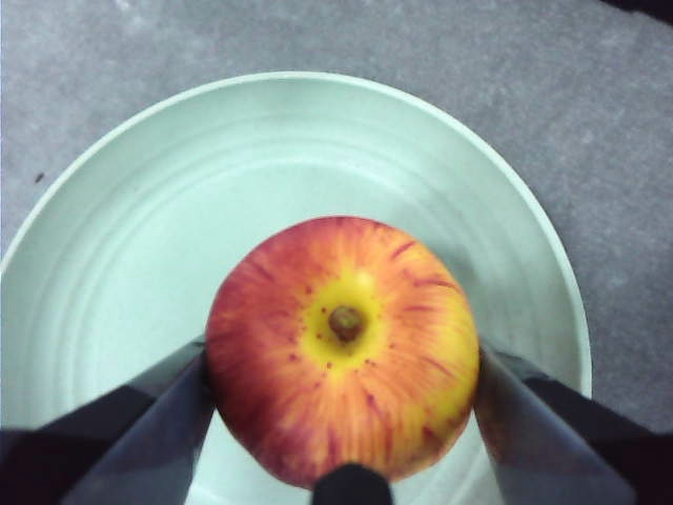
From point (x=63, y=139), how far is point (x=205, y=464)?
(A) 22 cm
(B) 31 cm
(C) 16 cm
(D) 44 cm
C
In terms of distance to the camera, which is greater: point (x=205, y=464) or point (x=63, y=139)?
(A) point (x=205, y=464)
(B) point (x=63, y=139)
B
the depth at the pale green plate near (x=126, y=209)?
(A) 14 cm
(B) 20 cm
B
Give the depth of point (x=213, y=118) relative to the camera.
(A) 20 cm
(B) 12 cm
A
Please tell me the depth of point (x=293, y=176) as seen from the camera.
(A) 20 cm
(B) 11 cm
A
